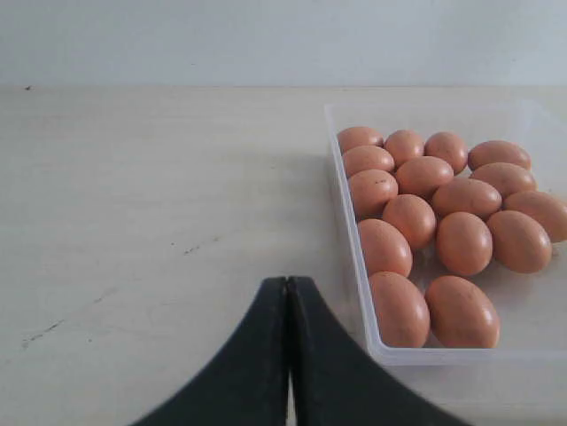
Give me the range from the camera to point (360, 180).
15.1 in
How far is point (24, 242) from where the picture was taken?
14.3 in
How far do you reckon point (283, 122) is from point (360, 180)?
8.4 in
What is the distance between point (24, 242) and point (89, 163), measured point to point?
4.9 in
Where along the depth axis is point (511, 239), counting from the camera?
13.2 in
Quick check: how far is point (36, 318) from point (511, 239)?
13.8 in
Of point (283, 122) and point (89, 163), which is a longer way from the camera?
point (283, 122)
